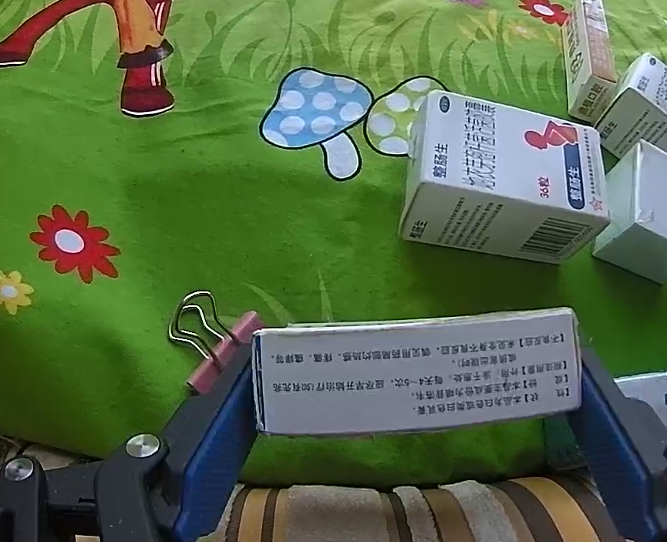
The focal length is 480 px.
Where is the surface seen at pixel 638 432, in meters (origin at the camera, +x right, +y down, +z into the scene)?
(0.055, 0.032, 0.072)

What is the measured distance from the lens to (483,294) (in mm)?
171

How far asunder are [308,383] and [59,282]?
0.107 m

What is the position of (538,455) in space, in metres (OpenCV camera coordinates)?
(0.070, 0.068, 0.151)

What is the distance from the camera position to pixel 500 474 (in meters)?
0.149

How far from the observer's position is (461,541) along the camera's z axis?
107mm

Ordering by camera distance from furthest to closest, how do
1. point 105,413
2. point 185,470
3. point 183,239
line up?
point 183,239 → point 105,413 → point 185,470

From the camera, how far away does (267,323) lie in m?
0.166

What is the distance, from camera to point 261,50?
0.214 m

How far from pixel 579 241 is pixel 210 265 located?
0.135 m

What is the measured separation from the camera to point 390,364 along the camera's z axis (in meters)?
0.099

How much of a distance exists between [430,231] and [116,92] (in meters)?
0.158

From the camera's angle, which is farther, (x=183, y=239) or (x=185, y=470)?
(x=183, y=239)

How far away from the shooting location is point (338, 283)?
17.1 centimetres

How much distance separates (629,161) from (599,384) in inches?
4.87

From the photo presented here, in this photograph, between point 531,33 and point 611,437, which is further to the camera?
point 531,33

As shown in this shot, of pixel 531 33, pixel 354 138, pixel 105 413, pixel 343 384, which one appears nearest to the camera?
pixel 343 384

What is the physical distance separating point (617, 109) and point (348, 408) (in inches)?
7.24

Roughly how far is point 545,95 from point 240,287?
176 mm

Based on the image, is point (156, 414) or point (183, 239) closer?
point (156, 414)

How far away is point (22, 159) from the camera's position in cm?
15.9

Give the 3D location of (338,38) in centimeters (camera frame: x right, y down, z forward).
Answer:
(0.0, -11.7, 22.0)

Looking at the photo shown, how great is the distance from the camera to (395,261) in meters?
0.174
